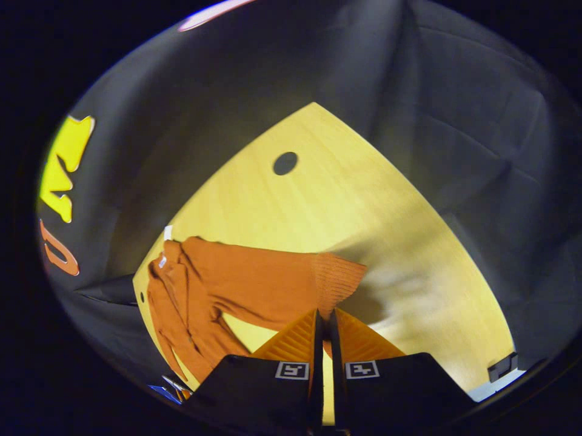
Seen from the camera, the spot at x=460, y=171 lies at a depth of 40.3 cm.
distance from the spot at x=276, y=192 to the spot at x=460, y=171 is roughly 53.9 cm
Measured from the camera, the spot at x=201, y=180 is 48.4 cm away.
